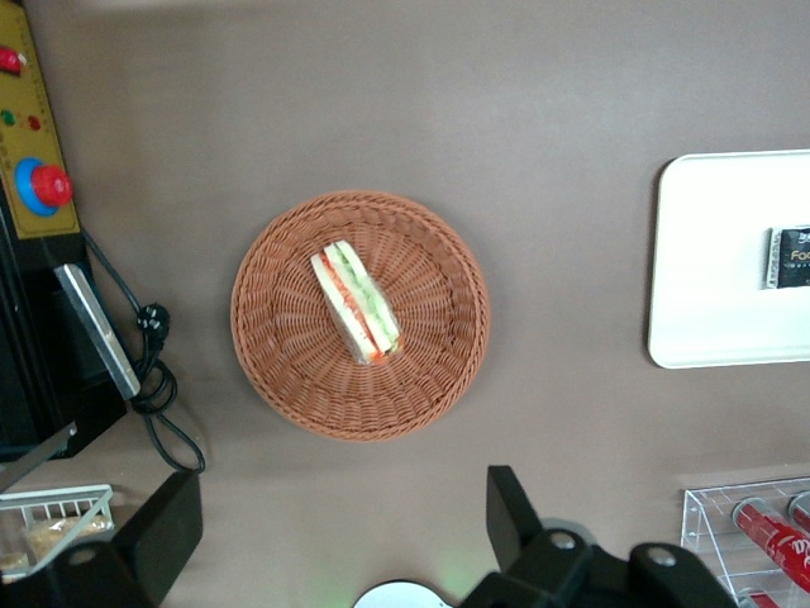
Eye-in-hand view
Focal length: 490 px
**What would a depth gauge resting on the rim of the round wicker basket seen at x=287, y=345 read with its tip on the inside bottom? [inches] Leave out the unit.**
1.8

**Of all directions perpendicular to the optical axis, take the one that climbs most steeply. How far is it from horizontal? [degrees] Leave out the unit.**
13

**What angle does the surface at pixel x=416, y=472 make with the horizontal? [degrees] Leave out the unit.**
0

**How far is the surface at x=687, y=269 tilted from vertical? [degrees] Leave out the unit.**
90

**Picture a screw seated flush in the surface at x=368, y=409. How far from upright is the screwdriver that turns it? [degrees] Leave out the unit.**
39

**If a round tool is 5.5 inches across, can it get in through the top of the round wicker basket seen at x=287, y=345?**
Yes.

